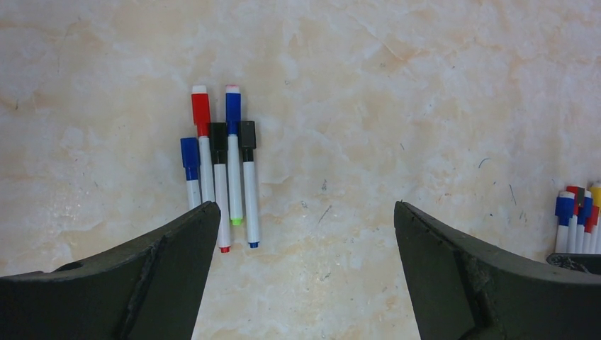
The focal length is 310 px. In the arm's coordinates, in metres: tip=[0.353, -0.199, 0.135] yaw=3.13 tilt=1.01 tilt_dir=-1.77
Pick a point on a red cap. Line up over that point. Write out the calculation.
Red cap: pixel (201, 108)
Spot straight below the gripper: (265, 207)
Error right in the image ≈ -0.055 m
Error up in the image ≈ 0.077 m
Image right, in the arm's axes = (cos(yaw), sin(yaw)) = (cos(3.13), sin(3.13)) = (-1.000, 0.012)
Image up, in the arm's axes = (-sin(yaw), cos(yaw)) = (-0.012, -1.000)
Move = error right × image right + error up × image up = -0.055 × (-1.000, 0.012) + 0.077 × (-0.012, -1.000) = (0.054, -0.078) m
Target = tip + move = (0.353, -0.199) + (0.054, -0.078) = (0.407, -0.277) m
Distance to move = √(0.054² + (-0.078)²) = 0.095 m
Lined up before the move (within 0.02 m)? 0.095 ≥ 0.02, so no
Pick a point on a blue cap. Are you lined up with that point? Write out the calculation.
Blue cap: pixel (191, 159)
Spot straight below the gripper: (265, 207)
Error right in the image ≈ -0.061 m
Error up in the image ≈ 0.036 m
Image right, in the arm's axes = (cos(yaw), sin(yaw)) = (cos(3.13), sin(3.13)) = (-1.000, 0.012)
Image up, in the arm's axes = (-sin(yaw), cos(yaw)) = (-0.012, -1.000)
Move = error right × image right + error up × image up = -0.061 × (-1.000, 0.012) + 0.036 × (-0.012, -1.000) = (0.061, -0.037) m
Target = tip + move = (0.353, -0.199) + (0.061, -0.037) = (0.414, -0.236) m
Distance to move = √(0.061² + (-0.037)²) = 0.071 m
Lined up (within 0.02 m)? 0.071 ≥ 0.02, so no
